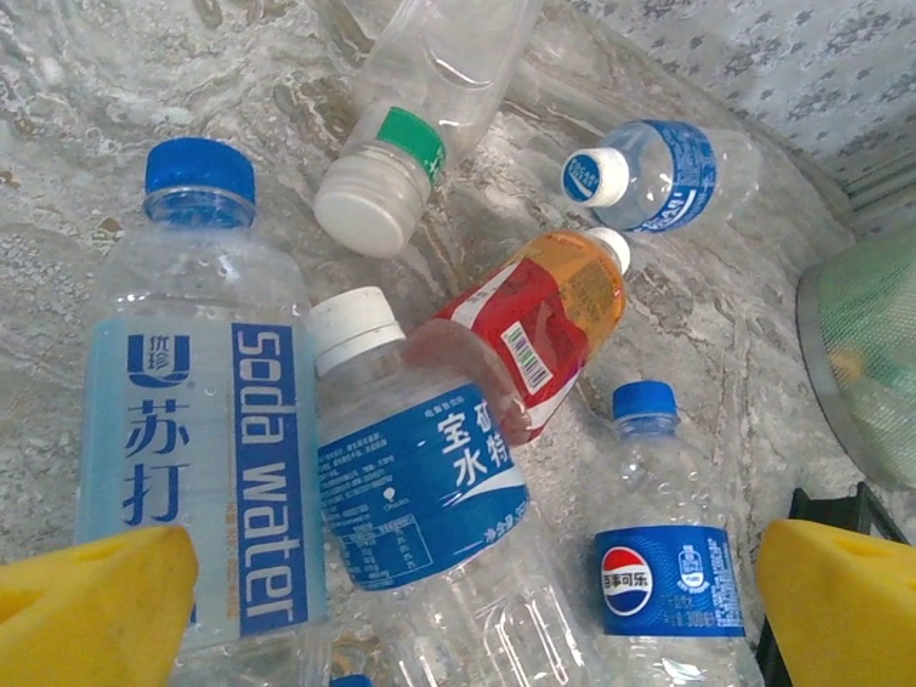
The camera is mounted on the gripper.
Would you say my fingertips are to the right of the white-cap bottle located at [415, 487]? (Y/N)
Y
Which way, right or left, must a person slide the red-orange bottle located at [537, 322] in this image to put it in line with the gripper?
left
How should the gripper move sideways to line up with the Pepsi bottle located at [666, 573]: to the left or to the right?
right
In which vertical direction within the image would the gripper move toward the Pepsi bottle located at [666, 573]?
down
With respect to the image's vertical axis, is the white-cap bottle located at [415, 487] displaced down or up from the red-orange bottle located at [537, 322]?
down
